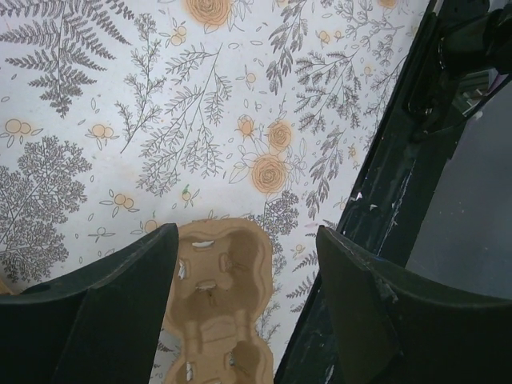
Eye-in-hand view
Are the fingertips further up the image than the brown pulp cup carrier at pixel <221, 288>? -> yes
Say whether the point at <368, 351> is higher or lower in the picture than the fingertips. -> lower
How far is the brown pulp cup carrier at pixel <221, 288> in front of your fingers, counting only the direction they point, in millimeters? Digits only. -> 49
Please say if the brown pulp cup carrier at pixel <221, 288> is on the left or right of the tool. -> left
